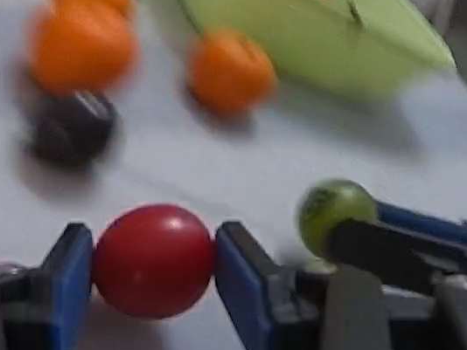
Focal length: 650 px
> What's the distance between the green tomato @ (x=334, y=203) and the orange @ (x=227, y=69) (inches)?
3.4 inches
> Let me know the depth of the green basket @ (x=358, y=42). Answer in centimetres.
34.5 centimetres
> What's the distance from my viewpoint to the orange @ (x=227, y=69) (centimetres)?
27.7 centimetres
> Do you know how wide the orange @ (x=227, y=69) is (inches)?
1.5 inches
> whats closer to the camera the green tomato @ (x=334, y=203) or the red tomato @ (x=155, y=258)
The red tomato
